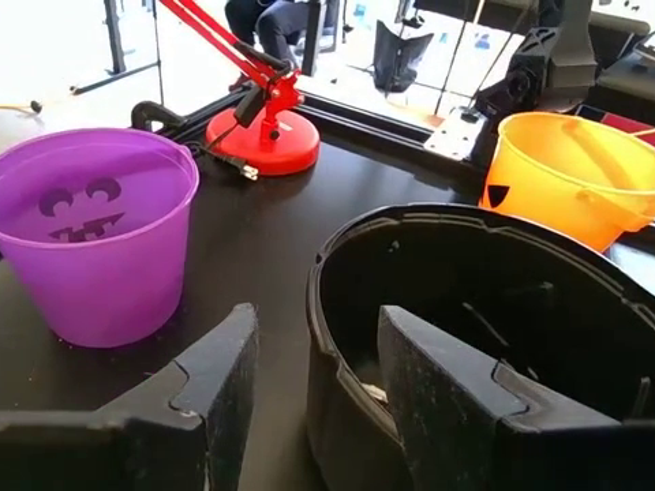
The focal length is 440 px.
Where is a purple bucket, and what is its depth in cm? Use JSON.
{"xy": [79, 198], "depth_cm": 36.9}
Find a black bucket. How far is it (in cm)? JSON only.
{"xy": [489, 274], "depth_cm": 27.7}
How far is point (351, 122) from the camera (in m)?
0.628
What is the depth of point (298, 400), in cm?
31.2
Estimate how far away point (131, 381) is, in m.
0.313
